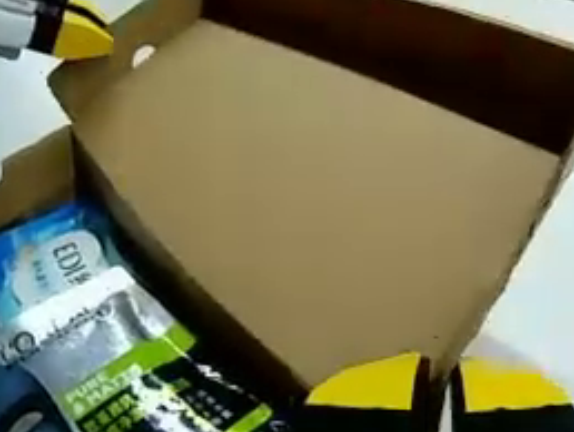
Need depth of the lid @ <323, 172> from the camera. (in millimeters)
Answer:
205
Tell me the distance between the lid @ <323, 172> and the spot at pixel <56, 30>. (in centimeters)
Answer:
21.0
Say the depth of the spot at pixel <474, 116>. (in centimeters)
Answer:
19.4
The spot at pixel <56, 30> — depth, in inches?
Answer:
10.6
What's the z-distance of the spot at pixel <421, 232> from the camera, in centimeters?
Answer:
17.3
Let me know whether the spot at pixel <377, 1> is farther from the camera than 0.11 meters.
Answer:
Yes.
